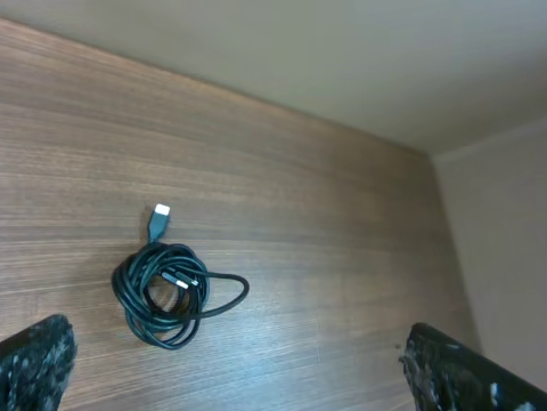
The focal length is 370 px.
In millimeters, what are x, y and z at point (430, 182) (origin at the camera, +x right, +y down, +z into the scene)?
(385, -58, 945)

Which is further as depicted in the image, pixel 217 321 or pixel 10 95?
pixel 217 321

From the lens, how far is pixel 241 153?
0.537m

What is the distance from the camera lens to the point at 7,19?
36.2 centimetres

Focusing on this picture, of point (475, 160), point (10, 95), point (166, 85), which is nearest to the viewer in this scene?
point (10, 95)

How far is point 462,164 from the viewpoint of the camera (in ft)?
3.099

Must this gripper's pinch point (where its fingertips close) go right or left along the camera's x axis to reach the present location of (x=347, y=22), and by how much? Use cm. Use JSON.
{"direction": "right", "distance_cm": 9.8}

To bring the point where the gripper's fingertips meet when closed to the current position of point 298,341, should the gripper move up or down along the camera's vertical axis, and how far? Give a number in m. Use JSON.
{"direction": "down", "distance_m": 0.154}

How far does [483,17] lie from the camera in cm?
49.5

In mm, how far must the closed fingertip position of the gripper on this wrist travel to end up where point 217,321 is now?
361

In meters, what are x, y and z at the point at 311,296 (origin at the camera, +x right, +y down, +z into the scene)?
(0.055, 0.134, 0.554)

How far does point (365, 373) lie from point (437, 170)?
0.601 m

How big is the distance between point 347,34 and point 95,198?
1.214 ft

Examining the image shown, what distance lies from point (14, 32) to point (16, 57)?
0.030 meters

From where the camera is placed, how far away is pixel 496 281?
0.868m

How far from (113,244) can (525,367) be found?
0.881 metres

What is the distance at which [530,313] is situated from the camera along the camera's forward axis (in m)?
0.817

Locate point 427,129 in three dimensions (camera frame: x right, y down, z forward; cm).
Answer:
(33.3, -16.5, 82.7)

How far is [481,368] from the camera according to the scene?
0.072m

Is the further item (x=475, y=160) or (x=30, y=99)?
(x=475, y=160)

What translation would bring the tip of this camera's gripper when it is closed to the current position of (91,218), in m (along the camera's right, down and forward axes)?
(-0.180, -0.020, 0.273)

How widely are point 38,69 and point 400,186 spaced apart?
709 millimetres

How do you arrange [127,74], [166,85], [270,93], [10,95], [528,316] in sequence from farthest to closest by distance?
[528,316], [270,93], [166,85], [127,74], [10,95]

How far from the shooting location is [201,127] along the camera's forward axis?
49.8 centimetres

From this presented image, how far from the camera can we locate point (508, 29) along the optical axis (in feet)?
1.733

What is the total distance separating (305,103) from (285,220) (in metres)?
0.217
